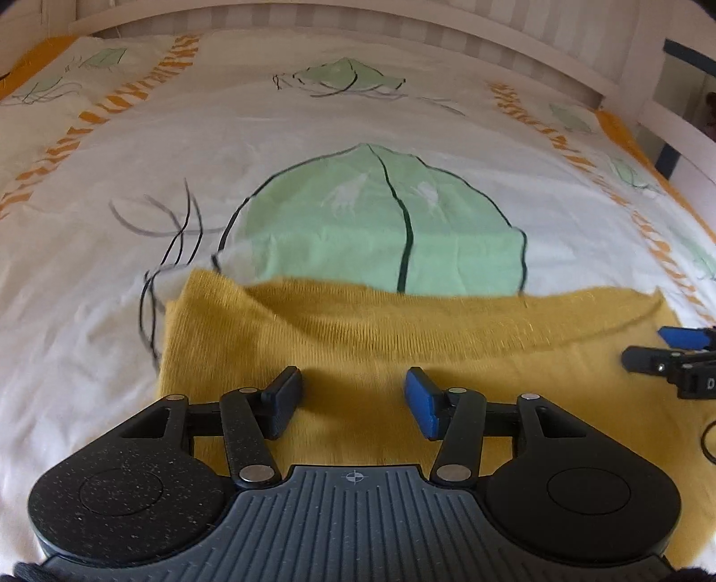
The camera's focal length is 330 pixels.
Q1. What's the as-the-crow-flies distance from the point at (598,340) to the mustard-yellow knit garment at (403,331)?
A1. Close to 0.140 metres.

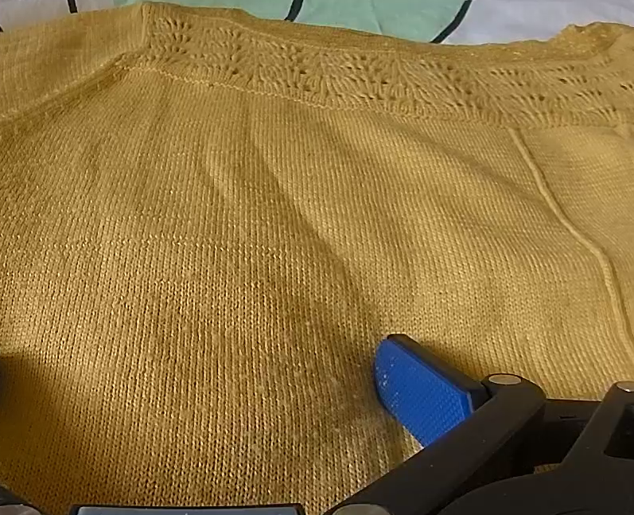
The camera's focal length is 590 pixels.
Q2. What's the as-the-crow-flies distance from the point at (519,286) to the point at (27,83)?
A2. Close to 0.175 metres.

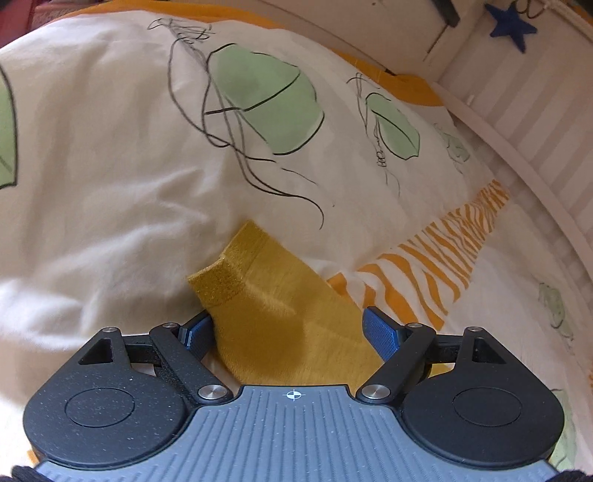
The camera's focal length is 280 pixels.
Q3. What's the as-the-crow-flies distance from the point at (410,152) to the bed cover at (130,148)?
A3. Close to 0.386 metres.

